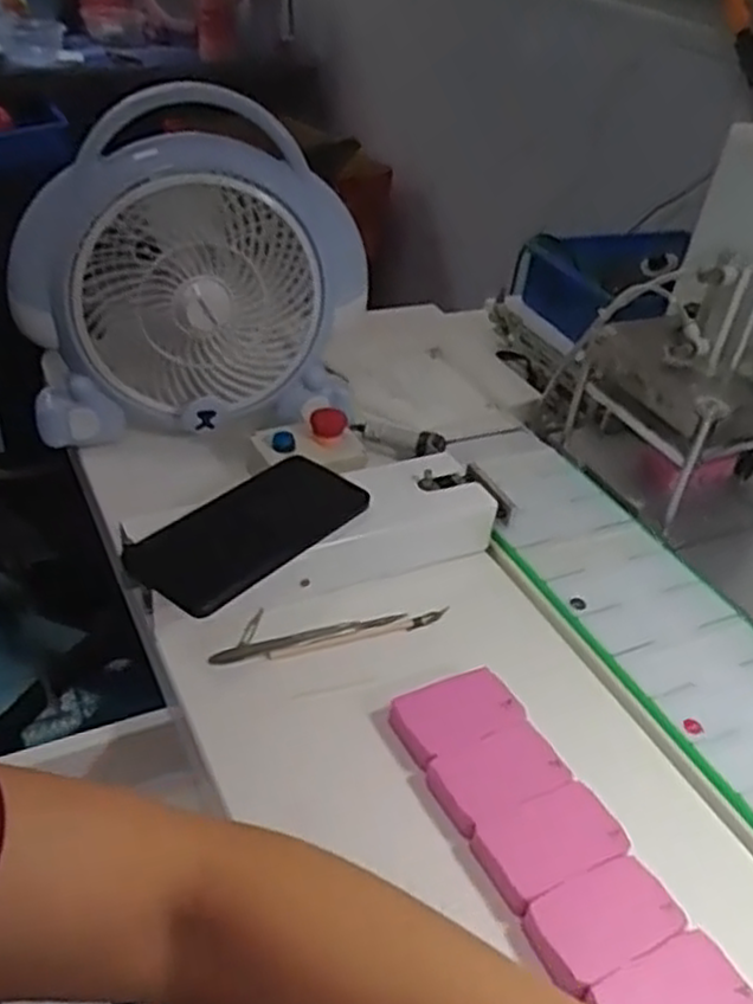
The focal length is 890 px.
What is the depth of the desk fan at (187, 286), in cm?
69.9
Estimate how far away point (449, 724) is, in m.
0.523
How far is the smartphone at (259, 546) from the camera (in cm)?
58.8
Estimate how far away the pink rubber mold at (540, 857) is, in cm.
46.5
